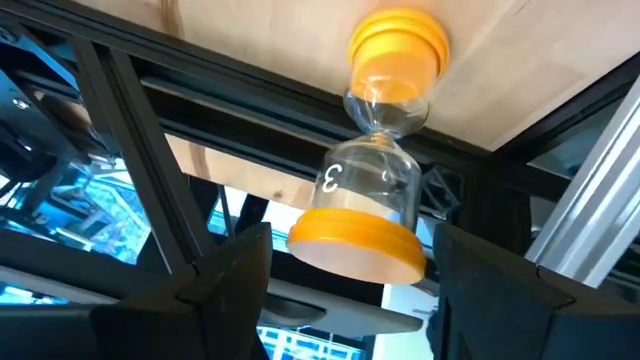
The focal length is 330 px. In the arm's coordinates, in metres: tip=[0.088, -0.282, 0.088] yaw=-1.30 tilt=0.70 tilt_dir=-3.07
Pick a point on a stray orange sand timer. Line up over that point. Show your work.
Stray orange sand timer: at (352, 236)
Going straight down, the gripper lands at: (352, 238)
Error right in the picture: about 0.000 m
Error up in the picture: about 0.022 m
Picture right, in the arm's axes = (cos(yaw), sin(yaw)) = (cos(-1.30), sin(-1.30)) = (0.267, -0.964)
Picture up, in the arm's axes = (-sin(yaw), cos(yaw)) = (0.964, 0.267)
Move = error right * picture right + error up * picture up = 0.000 * (0.267, -0.964) + 0.022 * (0.964, 0.267) = (0.021, 0.006) m
Goal = tip + move = (0.088, -0.282) + (0.021, 0.006) = (0.109, -0.276) m
Distance to move = sqrt(0.021^2 + 0.006^2) = 0.022 m
Lined up before moving (within 0.02 m)? 0.022 >= 0.02, so no
